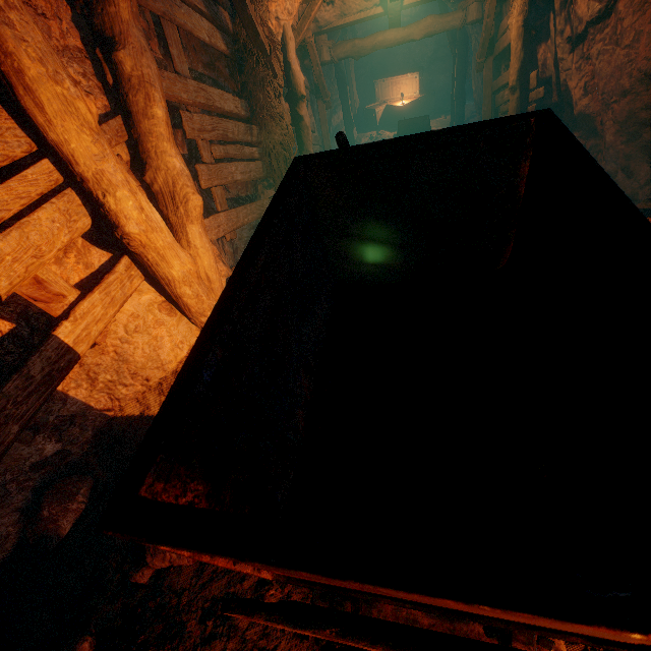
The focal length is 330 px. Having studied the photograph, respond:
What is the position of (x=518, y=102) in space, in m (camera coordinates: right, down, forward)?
(3.52, -4.07, 5.94)

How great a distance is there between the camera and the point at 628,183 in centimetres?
459

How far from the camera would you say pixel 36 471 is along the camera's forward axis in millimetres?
2246

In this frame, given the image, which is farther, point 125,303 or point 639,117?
point 639,117

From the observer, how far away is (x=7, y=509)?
2.13 meters

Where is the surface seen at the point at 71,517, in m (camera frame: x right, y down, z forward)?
(-1.69, 1.28, 2.17)

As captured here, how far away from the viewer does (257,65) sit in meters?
4.82

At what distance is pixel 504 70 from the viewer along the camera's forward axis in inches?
313

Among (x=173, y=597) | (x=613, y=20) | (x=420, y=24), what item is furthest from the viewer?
(x=420, y=24)

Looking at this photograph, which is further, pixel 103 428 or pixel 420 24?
pixel 420 24

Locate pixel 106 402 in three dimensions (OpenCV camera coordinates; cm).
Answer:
(-171, 60, 253)

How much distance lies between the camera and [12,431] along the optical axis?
1.73m

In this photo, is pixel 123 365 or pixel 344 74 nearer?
pixel 123 365

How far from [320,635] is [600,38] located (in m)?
7.00

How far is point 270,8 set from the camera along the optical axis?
5324 mm

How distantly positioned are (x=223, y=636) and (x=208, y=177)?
386 cm

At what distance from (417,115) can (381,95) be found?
1.90 m

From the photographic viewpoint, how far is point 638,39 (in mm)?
3852

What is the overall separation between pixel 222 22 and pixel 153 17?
3.81 feet

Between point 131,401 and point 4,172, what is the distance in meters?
1.74

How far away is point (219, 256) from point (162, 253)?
39.7 inches

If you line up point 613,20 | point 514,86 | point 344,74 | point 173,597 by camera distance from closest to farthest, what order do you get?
1. point 173,597
2. point 613,20
3. point 514,86
4. point 344,74

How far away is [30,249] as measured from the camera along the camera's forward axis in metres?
1.88
